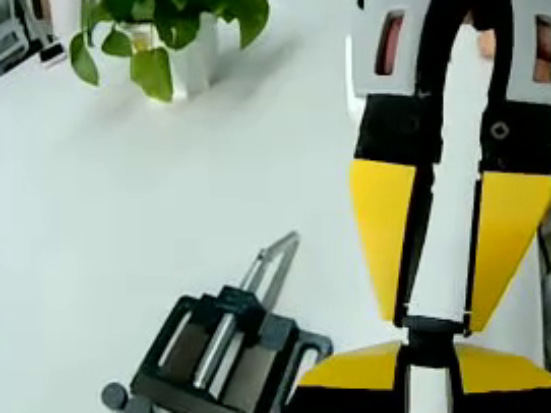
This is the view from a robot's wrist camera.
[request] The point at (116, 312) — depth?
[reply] About 14.5in.
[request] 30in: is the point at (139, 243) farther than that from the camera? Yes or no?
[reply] No.
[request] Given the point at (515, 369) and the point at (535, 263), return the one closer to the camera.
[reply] The point at (515, 369).
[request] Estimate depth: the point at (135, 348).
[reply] About 13.3in.
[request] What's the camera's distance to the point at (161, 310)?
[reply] About 14.3in.
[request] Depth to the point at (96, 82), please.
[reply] About 23.5in.
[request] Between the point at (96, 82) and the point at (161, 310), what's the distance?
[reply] About 15.4in.
